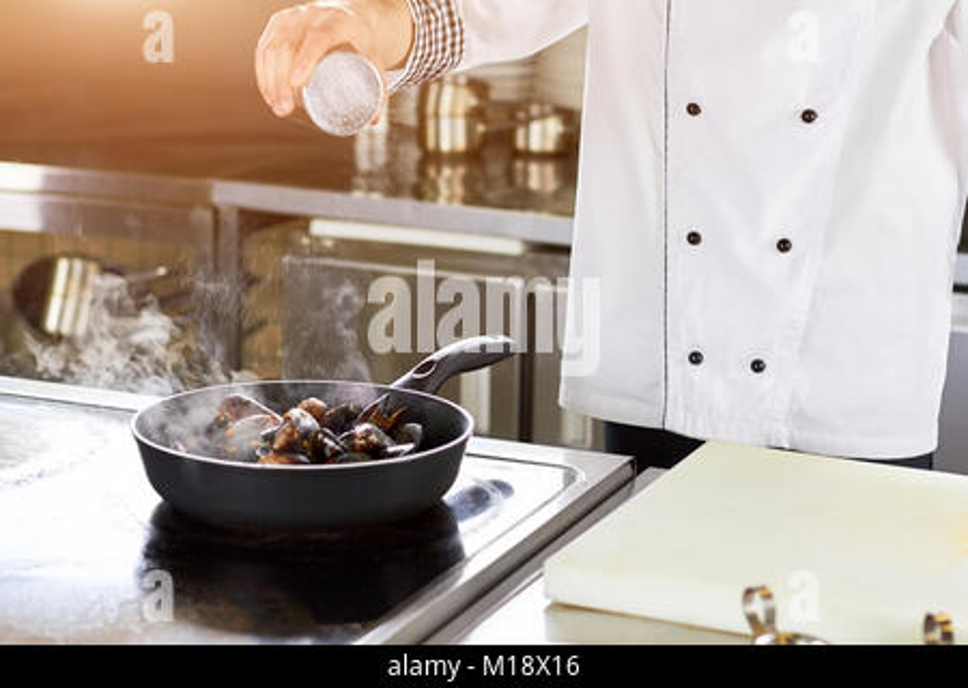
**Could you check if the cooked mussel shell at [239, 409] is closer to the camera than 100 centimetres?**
no

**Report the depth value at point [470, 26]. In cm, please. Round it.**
218 centimetres

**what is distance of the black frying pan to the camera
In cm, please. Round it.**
165 centimetres

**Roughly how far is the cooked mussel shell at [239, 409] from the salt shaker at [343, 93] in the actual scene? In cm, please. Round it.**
29 centimetres

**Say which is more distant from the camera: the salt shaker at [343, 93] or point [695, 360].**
point [695, 360]

